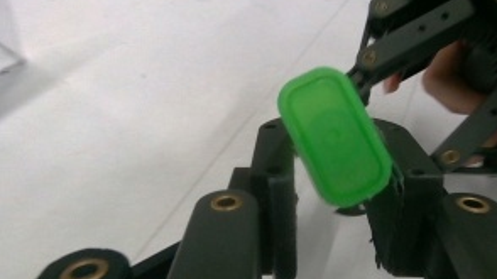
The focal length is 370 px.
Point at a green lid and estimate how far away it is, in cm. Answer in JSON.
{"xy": [340, 146], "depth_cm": 8.4}
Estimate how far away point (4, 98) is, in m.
0.174
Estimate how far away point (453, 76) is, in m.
0.184
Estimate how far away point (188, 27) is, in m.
0.252
